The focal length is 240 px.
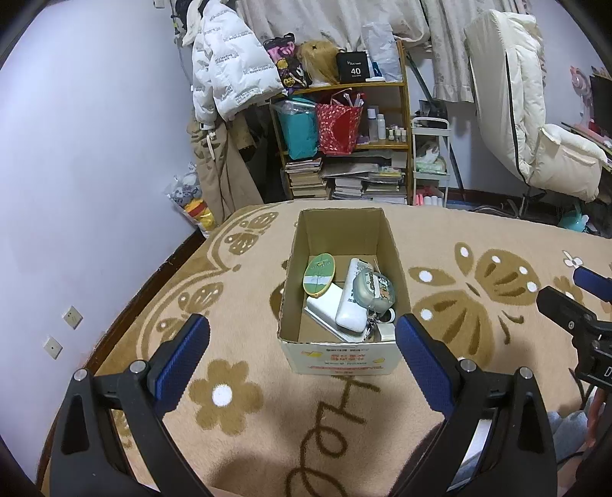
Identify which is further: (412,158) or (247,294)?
(412,158)

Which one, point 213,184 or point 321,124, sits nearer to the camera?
point 321,124

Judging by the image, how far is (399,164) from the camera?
3.763 ft

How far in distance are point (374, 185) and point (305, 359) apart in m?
1.16

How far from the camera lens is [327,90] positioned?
956 mm

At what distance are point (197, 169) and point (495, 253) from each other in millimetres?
1359

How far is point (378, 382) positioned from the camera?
10.67 inches

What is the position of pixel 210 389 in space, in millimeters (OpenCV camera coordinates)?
(-138, 211, 290)

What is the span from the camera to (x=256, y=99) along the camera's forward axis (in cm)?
81.0

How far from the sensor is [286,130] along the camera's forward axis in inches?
42.61

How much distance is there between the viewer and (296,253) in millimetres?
353

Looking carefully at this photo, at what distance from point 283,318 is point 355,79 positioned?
1105mm

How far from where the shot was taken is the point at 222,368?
0.32 meters

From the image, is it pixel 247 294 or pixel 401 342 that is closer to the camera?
pixel 401 342

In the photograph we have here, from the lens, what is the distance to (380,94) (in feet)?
3.45

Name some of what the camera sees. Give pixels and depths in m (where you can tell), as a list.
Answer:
- rectangular cardboard box (340,291)
- fuzzy tan blanket (478,237): 0.436 m

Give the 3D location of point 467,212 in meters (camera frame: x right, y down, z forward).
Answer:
(0.445, -0.100, 0.522)

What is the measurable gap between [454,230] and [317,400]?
18.39 inches
